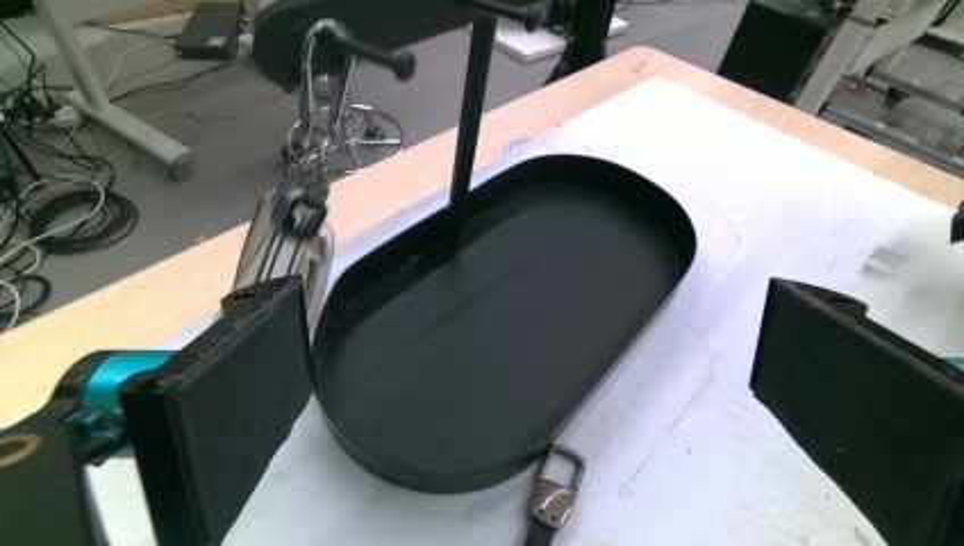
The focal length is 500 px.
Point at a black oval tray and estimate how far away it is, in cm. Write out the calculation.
Position in the image: (474, 337)
Edges: (399, 235), (589, 391)
Size in the image = √((589 - 399)² + (391 - 235)²) = 246 px
Real size ≈ 15.5 cm
Distance from the camera = focal length × real size / size in the image = 500 × 15.5 / 246 = 31.5 cm
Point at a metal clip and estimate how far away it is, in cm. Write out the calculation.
Position in the image: (553, 494)
Edges: (539, 480), (576, 493)
Size in the image = √((576 - 539)² + (493 - 480)²) = 39 px
Real size ≈ 2.0 cm
Distance from the camera = focal length × real size / size in the image = 500 × 2.0 / 39 = 25.6 cm
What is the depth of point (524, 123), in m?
0.52
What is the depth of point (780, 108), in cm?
60.7
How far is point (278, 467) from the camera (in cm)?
24.4
